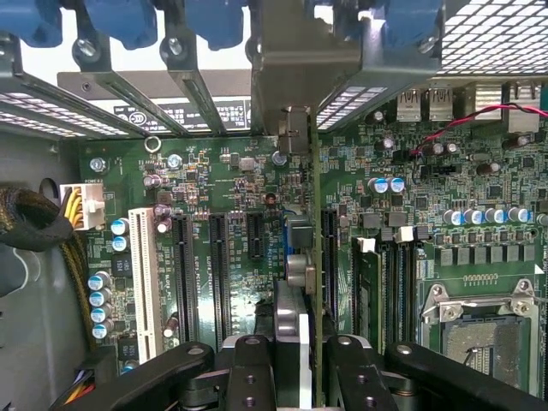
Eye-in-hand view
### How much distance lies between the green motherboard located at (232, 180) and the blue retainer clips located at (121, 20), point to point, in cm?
12.5 cm

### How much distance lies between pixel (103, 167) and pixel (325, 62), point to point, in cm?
14.7 cm

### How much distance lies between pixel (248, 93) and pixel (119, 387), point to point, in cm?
9.0 cm

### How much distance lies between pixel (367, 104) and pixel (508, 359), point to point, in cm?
19.4 cm

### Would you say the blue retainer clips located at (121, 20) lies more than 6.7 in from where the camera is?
nope

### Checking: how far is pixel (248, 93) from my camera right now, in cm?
11.0 cm

